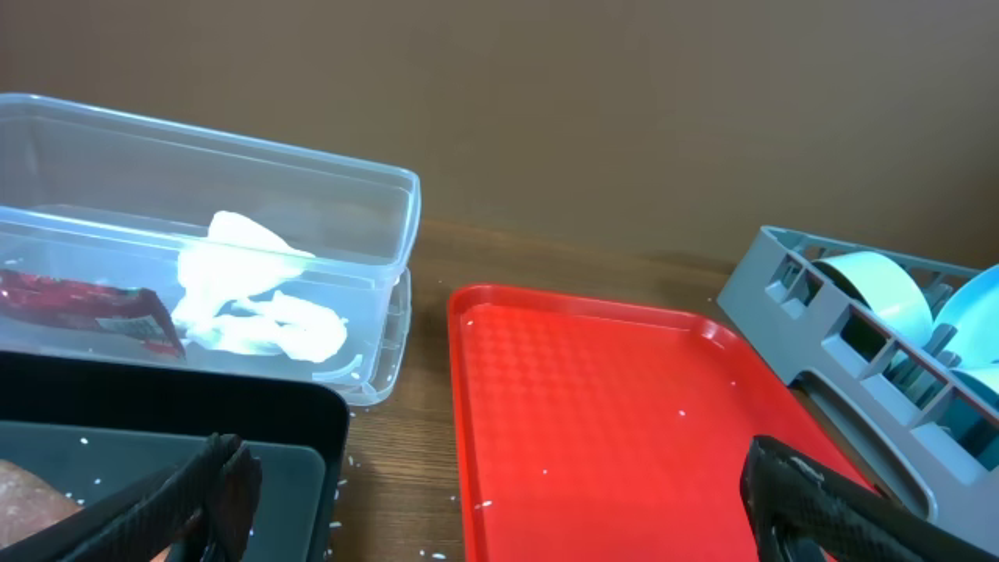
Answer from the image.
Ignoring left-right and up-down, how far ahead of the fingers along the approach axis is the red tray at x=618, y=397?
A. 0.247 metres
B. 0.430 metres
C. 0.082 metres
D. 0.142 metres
A

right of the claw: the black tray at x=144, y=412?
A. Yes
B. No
B

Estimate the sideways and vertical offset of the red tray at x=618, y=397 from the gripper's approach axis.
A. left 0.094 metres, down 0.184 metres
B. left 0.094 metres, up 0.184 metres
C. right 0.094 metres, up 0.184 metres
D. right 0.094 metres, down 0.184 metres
D

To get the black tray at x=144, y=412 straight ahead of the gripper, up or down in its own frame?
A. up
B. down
B

